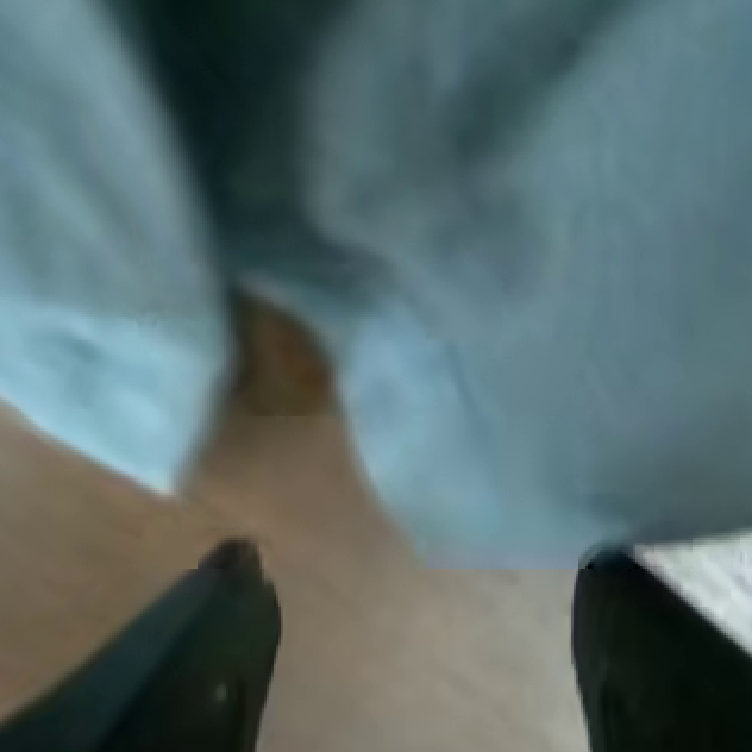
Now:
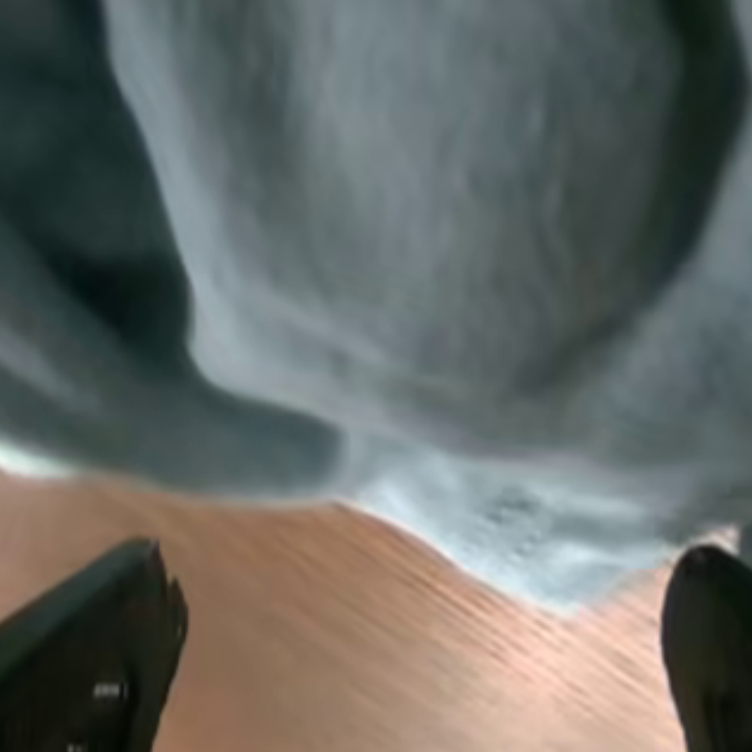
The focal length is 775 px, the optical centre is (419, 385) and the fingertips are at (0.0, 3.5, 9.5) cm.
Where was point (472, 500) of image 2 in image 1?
[20, 343]
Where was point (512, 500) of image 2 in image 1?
[64, 345]
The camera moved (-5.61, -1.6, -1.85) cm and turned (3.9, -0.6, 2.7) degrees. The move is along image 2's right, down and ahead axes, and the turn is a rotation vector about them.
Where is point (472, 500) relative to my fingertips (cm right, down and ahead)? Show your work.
In image 1: (20, 343)
Lens distortion: small
Without the rotation = (20, 343) rotated by (-3.9, 0.6, -2.7) degrees = (30, 414)
Parallax in x = 30 - 472 = -442 px
Pixels from centre = 30 - 419 = -389 px
Depth = (focal length * move right - pixels from centre * move ahead) / parallax = (775 * (-5.61) - (-389) * (-1.85)) / (-442) = (-4347.75 - 719.65) / (-442) = -5067.4 / (-442) = 11.5 cm
Right of the camera = (x - centre x) * depth / focal length = (472 - 419) * 11.5 / 775 = 0.8 cm
Down from the camera = (y - centre y) * depth / focal length = (500 - 385) * 11.5 / 775 = 1.7 cm
From the fingertips = (right, down, depth) - fingertips = (0.8, 1.7, 11.5) - (0.0, 3.5, 9.5) = (0.8, -1.8, 2.0) cm
Would the fingertips close on that exact spot? no
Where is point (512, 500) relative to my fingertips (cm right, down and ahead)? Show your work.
In image 1: (64, 345)
Lens distortion: small
Without the rotation = (64, 345) rotated by (-3.9, 0.6, -2.7) degrees = (74, 414)
Parallax in x = 74 - 512 = -438 px
Pixels from centre = 74 - 419 = -345 px
Depth = (focal length * move right - pixels from centre * move ahead) / parallax = (775 * (-5.61) - (-345) * (-1.85)) / (-438) = (-4347.75 - 638.25) / (-438) = -4986 / (-438) = 11.4 cm
Right of the camera = (x - centre x) * depth / focal length = (512 - 419) * 11.4 / 775 = 1.4 cm
Down from the camera = (y - centre y) * depth / focal length = (500 - 385) * 11.4 / 775 = 1.7 cm
From the fingertips = (right, down, depth) - fingertips = (1.4, 1.7, 11.4) - (0.0, 3.5, 9.5) = (1.4, -1.8, 1.9) cm
Would the fingertips close on that exact spot? no
